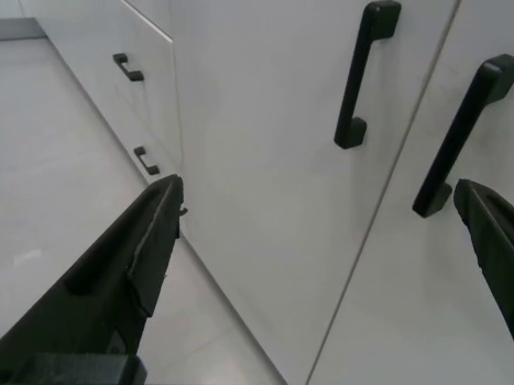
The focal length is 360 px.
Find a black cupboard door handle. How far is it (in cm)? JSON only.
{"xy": [498, 72], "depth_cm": 17.1}
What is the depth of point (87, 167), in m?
1.07
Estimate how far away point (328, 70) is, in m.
0.29
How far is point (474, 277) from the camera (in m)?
0.24
